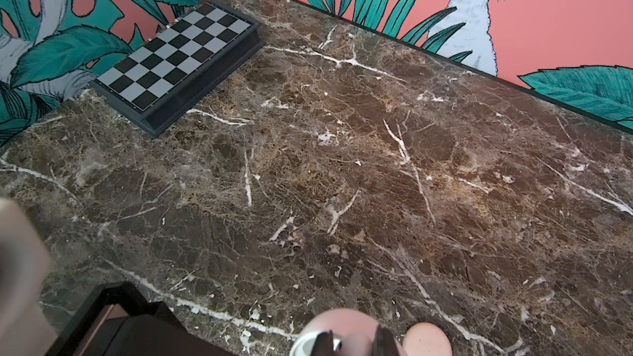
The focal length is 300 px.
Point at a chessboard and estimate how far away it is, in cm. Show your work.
Position in the image: (179, 64)
Edge pixels: (120, 112), (240, 13)
Size in pixels = √((240 − 120)² + (112 − 13)²) = 156 px
Physical size ≈ 24.9 cm
Distance = focal length × physical size ÷ size in pixels = 300 × 24.9 ÷ 156 = 47.9 cm
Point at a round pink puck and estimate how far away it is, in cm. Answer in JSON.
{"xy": [426, 344], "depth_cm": 30.5}
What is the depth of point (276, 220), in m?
0.390
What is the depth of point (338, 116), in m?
0.476
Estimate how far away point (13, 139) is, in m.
0.449
